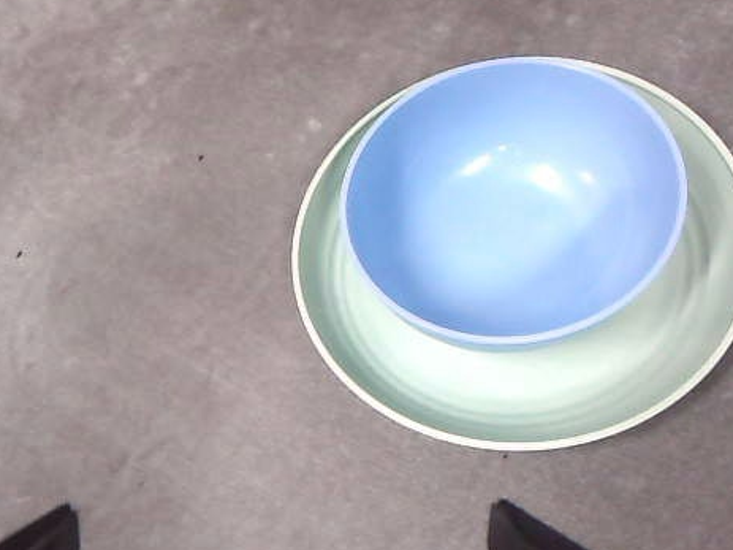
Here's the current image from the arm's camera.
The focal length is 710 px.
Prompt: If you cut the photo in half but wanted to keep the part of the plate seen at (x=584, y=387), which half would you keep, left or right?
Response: right

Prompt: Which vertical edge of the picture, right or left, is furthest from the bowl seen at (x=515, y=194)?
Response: left

